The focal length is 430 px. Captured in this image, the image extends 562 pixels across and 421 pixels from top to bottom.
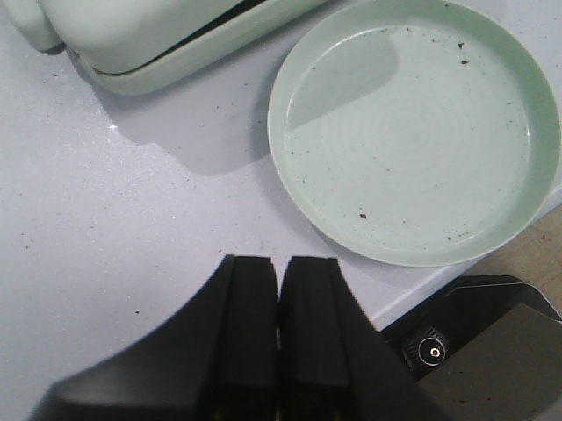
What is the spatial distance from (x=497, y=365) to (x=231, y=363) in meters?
0.74

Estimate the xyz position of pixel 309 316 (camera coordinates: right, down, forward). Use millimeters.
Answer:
(6, 25, 87)

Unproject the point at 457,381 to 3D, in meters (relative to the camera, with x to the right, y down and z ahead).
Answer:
(0.295, 0.321, 0.728)

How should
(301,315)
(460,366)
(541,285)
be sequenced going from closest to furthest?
1. (301,315)
2. (460,366)
3. (541,285)

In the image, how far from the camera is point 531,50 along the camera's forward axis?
0.30 metres

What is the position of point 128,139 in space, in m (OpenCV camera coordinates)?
(-0.106, -0.035, 0.299)

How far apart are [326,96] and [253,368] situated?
0.24 m

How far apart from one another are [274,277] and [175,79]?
0.20 metres

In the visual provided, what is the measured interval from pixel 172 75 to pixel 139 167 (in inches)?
2.69

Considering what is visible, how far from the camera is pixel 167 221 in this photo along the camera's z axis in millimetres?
284

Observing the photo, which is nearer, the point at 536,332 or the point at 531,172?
the point at 531,172

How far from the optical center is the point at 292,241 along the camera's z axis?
28.0 cm

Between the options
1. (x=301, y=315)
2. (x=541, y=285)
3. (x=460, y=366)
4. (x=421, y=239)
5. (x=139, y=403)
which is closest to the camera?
(x=139, y=403)

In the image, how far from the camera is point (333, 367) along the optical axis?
74 millimetres

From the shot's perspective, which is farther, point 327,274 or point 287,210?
point 287,210

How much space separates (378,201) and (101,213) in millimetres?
182

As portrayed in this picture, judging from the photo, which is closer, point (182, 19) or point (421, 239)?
point (182, 19)

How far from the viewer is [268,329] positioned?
3.32 inches

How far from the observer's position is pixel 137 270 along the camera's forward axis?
10.91 inches

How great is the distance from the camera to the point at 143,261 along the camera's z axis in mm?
278

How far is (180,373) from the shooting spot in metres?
0.07

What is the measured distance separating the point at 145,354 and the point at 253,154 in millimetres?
229

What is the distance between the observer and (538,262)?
1.04 meters
